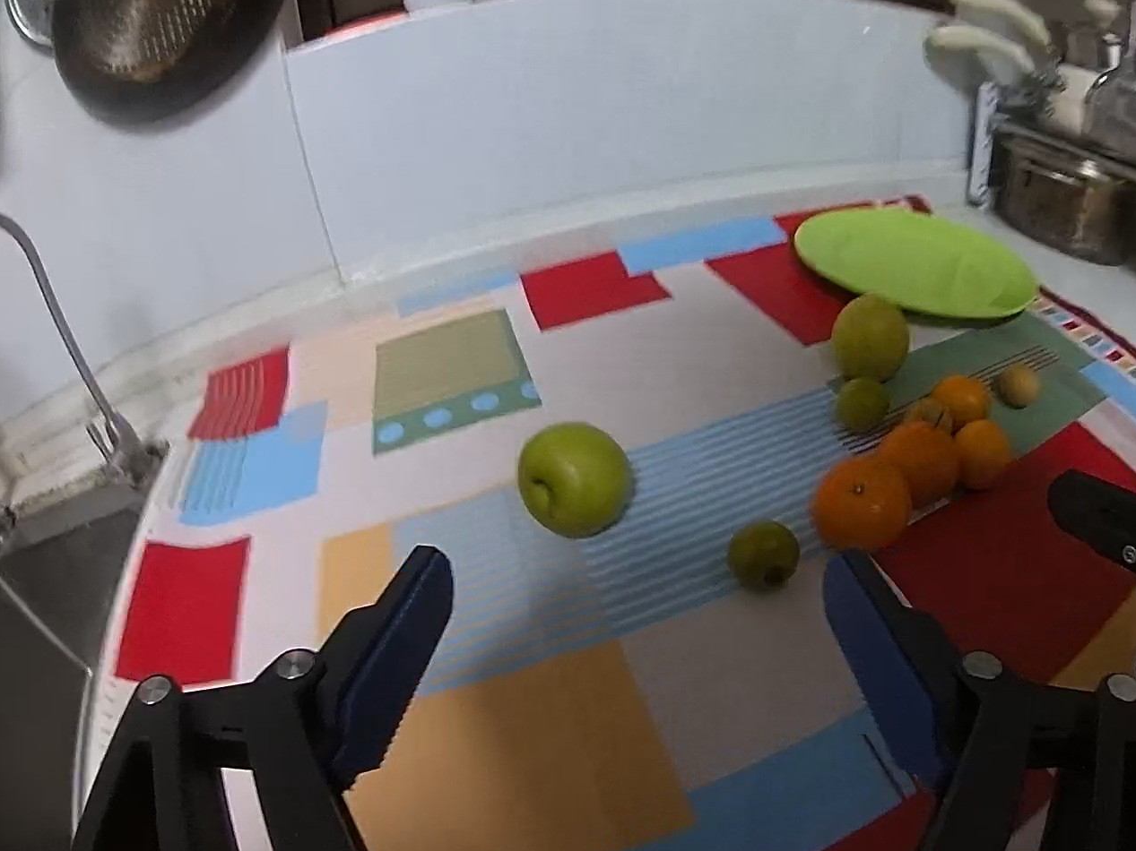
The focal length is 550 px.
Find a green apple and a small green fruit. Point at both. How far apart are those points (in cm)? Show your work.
Green apple: pixel (575, 479), depth ≈ 21.8 cm
Small green fruit: pixel (763, 555), depth ≈ 19.9 cm
Offset in the image plane ≈ 7.7 cm
Depth offset = 21.8 - 19.9 = 1.9 cm
Distance = √(offset in the image plane² + depth offset²) = √(7.7² + 1.9²) = 7.9 cm
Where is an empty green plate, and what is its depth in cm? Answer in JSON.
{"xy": [918, 266], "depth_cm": 42.8}
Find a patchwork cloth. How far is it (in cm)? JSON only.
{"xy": [546, 721], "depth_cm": 17.3}
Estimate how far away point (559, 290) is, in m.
0.430
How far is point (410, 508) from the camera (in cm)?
26.1
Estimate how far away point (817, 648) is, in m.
0.186
